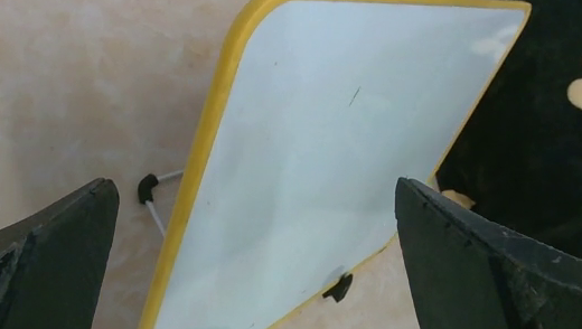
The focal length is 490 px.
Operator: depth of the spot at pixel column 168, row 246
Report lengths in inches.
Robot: 8.2 inches
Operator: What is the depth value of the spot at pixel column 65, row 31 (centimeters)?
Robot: 37.2 centimeters
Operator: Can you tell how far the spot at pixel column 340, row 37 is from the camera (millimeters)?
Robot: 205 millimeters
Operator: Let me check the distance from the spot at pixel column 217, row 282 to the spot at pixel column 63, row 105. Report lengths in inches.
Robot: 7.6 inches
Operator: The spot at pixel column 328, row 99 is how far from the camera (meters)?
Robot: 0.231 meters
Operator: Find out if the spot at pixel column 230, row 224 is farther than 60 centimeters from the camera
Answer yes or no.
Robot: no
